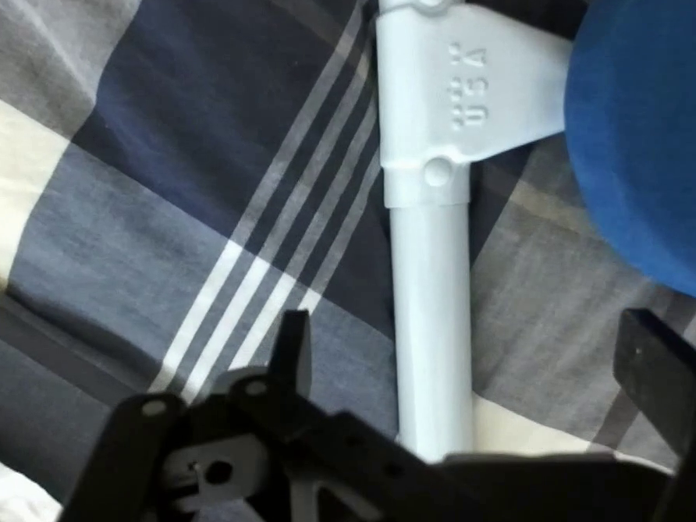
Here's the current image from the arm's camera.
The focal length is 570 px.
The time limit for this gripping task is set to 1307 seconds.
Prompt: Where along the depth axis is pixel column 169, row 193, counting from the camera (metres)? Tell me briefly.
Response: About 0.20 m.

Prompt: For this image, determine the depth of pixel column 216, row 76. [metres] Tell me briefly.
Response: The camera is 0.20 m from pixel column 216, row 76.

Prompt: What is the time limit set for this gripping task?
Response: 1307 seconds

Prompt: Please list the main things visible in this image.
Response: Plaid fabric, a white tube with a fitting, a blue rounded object, a black gripper

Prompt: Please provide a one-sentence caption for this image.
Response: A robotic gripper is positioned above an object with a tubular shaft resting on patterned fabric.

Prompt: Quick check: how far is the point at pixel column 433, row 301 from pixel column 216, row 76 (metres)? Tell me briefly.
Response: Just about 0.11 m.

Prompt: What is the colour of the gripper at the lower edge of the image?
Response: The gripper is predominantly black.

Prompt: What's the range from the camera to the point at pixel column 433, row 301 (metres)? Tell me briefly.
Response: I'd say 0.21 m.

